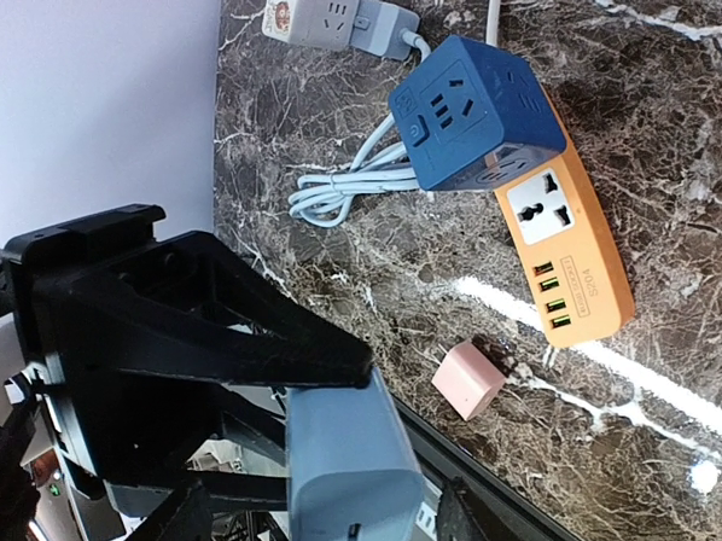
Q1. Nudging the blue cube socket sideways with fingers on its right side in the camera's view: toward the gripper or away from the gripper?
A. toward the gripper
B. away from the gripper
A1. A

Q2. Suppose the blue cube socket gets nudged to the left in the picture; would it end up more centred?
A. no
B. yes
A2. B

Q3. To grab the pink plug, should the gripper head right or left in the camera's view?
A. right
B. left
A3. A

